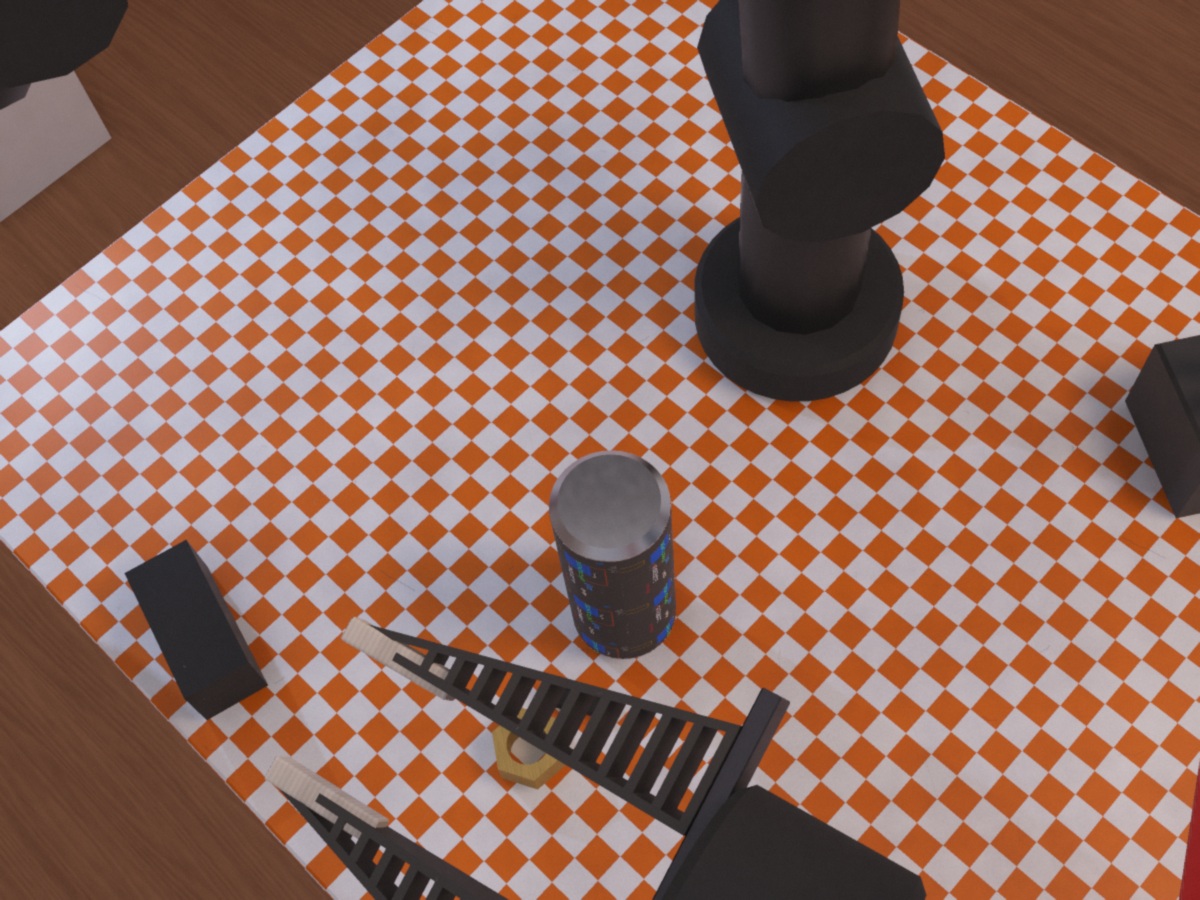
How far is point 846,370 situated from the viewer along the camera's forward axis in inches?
30.11

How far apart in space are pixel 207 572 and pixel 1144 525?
0.486 meters

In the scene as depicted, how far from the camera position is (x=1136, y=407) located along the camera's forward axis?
0.762 metres

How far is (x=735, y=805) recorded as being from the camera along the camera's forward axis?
14.52 inches

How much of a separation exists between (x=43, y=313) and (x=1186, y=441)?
0.638 meters

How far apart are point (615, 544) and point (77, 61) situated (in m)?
0.280

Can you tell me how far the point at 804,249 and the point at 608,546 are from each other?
19.1 cm

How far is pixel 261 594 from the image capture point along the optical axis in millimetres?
758

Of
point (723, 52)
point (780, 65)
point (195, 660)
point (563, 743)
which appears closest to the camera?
point (563, 743)

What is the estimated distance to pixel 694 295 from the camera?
0.796 metres

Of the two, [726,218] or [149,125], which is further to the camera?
[149,125]

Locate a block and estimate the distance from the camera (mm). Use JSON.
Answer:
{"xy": [195, 630], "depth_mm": 712}

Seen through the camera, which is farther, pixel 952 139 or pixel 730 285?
pixel 952 139

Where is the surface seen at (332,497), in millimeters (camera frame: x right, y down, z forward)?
(-145, 26, 781)

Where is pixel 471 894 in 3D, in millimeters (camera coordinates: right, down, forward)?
(-35, 121, 392)

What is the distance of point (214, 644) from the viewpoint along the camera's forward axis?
708 millimetres

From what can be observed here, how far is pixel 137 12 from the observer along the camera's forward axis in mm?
2209

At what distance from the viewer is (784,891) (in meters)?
0.350
